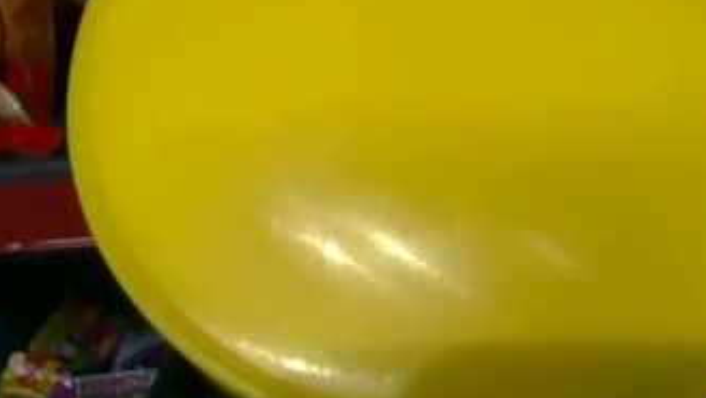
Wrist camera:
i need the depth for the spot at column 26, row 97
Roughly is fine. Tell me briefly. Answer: The spot at column 26, row 97 is at a depth of 41 cm.
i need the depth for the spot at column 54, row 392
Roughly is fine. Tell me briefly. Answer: The spot at column 54, row 392 is at a depth of 74 cm.
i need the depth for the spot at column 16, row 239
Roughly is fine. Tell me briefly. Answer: The spot at column 16, row 239 is at a depth of 40 cm.
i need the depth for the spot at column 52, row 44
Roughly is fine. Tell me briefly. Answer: The spot at column 52, row 44 is at a depth of 46 cm.
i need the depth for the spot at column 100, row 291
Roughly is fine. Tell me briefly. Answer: The spot at column 100, row 291 is at a depth of 85 cm.
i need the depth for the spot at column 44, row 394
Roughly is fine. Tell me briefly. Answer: The spot at column 44, row 394 is at a depth of 74 cm.
